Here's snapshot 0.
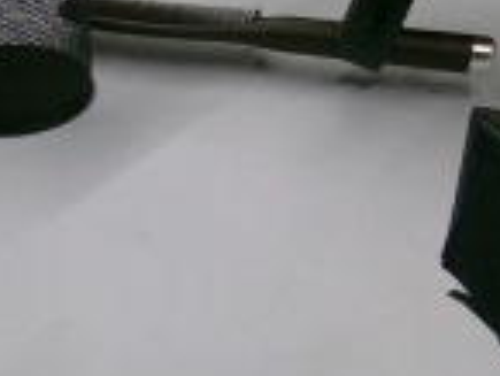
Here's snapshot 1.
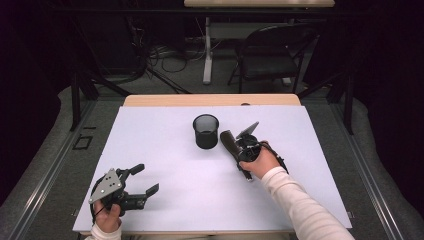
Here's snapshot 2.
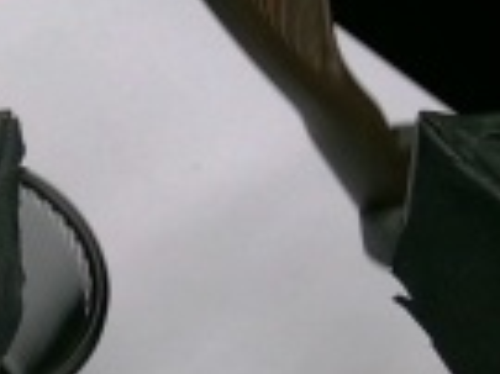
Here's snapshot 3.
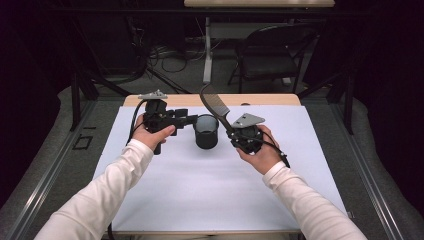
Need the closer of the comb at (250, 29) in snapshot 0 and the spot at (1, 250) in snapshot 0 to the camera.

The spot at (1, 250) in snapshot 0

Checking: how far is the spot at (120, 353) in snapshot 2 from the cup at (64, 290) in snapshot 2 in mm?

100 mm

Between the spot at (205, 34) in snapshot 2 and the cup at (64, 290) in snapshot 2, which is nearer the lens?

The cup at (64, 290) in snapshot 2

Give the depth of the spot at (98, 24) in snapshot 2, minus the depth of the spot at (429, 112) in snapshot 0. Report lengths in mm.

103 mm

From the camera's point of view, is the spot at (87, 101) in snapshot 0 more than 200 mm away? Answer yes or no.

Yes

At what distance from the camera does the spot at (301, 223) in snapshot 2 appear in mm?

436 mm

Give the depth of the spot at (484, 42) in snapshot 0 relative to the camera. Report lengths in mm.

371 mm

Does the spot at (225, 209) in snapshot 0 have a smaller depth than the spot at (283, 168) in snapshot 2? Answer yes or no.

Yes

